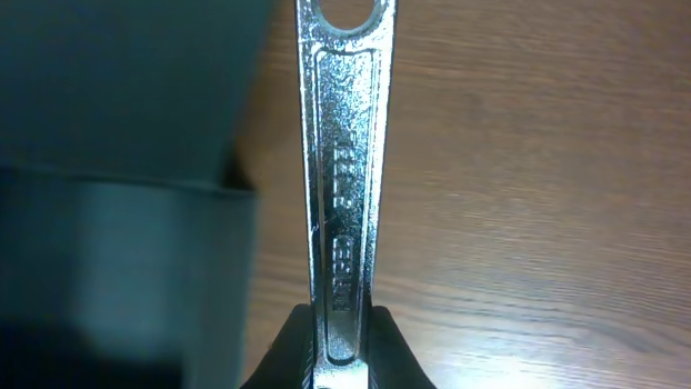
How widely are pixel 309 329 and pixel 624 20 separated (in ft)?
1.00

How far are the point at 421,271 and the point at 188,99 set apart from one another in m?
0.19

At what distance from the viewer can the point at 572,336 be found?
0.25 m

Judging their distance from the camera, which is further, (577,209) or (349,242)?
(577,209)

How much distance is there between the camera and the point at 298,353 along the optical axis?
67mm

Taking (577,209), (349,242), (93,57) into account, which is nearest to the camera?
(349,242)

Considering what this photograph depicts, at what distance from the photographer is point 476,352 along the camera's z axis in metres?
0.26

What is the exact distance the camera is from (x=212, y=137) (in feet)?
0.63

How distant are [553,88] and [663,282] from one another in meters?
0.15

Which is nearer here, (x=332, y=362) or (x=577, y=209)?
(x=332, y=362)

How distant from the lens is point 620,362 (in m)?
0.25

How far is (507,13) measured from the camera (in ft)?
0.83

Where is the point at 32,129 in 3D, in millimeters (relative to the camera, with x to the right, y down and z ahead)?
(-172, -36, 193)

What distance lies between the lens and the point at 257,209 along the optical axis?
260mm

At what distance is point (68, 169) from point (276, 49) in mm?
152

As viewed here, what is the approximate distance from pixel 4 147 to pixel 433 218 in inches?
10.14

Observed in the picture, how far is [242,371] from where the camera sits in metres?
0.26

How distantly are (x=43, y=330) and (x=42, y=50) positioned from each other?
20.4 cm

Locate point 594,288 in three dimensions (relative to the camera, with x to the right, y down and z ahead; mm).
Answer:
(175, 66, 253)

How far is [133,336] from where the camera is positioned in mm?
266

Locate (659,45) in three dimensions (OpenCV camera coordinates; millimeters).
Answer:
(217, -103, 250)

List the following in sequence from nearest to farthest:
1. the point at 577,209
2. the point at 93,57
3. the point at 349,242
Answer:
the point at 349,242 < the point at 93,57 < the point at 577,209
